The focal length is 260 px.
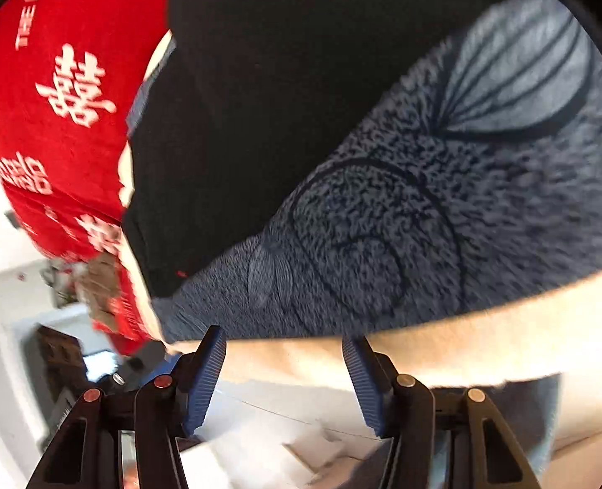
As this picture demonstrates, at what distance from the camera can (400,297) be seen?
0.285ft

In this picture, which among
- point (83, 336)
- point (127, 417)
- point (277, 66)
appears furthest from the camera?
point (83, 336)

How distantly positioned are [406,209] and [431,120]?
3.1cm

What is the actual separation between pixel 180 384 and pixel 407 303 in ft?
0.28

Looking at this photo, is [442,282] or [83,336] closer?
[442,282]

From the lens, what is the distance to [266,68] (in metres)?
0.13

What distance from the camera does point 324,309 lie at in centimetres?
10.9

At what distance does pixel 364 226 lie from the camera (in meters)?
0.09

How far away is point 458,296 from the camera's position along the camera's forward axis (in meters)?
0.07

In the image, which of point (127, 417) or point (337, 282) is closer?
point (127, 417)

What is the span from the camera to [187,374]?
80 mm

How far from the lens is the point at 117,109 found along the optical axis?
347mm

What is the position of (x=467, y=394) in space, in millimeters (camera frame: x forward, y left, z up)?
(61, -56, -47)

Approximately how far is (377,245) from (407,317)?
0.03m

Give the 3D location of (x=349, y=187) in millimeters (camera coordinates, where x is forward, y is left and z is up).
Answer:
(93, -18, 21)

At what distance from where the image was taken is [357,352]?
9.0 cm

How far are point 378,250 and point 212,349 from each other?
2.99 inches
